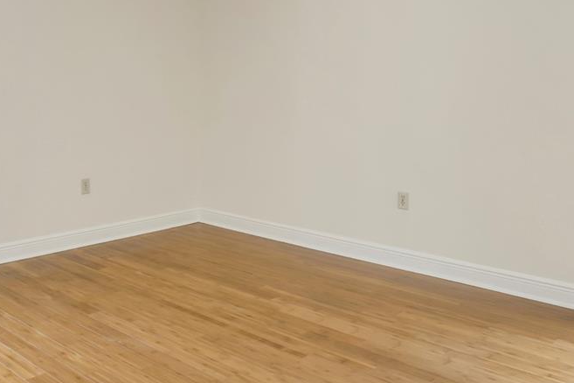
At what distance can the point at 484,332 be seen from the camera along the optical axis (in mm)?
3484

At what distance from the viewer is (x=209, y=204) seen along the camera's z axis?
19.1 feet

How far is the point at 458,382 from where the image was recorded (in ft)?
9.46

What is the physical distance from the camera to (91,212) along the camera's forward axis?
15.9 feet

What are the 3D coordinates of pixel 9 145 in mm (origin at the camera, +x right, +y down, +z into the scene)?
(-2094, -340, 4143)

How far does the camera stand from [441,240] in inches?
173

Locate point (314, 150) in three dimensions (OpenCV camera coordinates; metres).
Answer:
(0.19, -0.36, 4.97)

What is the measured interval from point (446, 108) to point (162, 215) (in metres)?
2.70

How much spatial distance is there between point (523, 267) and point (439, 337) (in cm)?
103

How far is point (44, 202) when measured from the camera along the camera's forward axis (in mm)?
4465

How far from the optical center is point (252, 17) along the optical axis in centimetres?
521

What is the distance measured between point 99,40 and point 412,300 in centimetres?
311

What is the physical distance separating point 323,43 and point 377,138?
90cm

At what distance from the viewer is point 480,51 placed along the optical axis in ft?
13.3

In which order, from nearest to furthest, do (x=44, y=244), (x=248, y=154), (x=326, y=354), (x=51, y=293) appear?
(x=326, y=354) < (x=51, y=293) < (x=44, y=244) < (x=248, y=154)

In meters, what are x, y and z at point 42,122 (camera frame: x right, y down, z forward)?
(-1.93, -0.54, 4.35)

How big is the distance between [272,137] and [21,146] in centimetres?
213

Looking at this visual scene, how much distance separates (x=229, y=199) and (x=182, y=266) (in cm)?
133

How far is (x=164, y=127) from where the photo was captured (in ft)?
17.7

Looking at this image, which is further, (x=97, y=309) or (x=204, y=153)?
(x=204, y=153)

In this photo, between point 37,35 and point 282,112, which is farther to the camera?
point 282,112

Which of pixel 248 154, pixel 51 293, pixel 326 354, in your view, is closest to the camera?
pixel 326 354

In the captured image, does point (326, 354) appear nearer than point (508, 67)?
Yes
